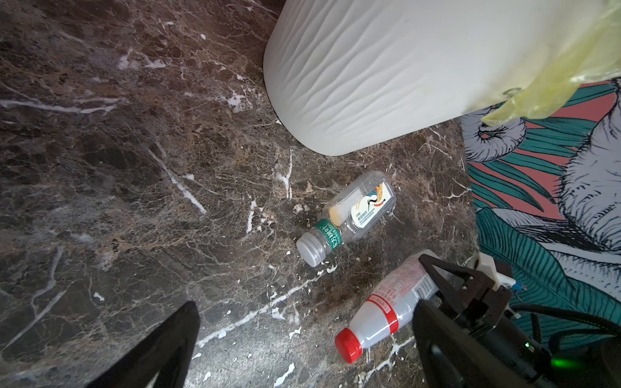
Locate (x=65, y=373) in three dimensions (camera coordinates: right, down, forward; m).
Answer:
(-0.190, 0.140, 0.174)

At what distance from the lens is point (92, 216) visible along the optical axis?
197 mm

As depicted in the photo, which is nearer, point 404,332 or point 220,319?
point 220,319

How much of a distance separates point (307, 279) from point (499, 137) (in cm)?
74.7

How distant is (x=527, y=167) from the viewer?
24.04 inches

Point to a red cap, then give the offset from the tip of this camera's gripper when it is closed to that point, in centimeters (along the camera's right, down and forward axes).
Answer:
(349, 346), offset (5.3, 12.0, 15.6)

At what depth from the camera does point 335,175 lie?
1.202 ft

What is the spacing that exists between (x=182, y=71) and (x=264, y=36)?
0.459 feet

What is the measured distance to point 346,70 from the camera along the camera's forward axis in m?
0.204

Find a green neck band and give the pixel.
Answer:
(329, 234)

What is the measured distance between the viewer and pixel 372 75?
0.193m

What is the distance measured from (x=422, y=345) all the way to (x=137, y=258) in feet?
0.790

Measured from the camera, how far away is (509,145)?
64.8 cm

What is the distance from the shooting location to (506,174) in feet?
2.126

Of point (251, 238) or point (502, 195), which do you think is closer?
point (251, 238)

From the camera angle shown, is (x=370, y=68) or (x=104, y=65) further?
(x=104, y=65)

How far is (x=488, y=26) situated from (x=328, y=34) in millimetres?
117

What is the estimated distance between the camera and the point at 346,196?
311 millimetres

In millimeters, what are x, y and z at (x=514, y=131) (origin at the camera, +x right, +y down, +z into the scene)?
(619, -154, 640)
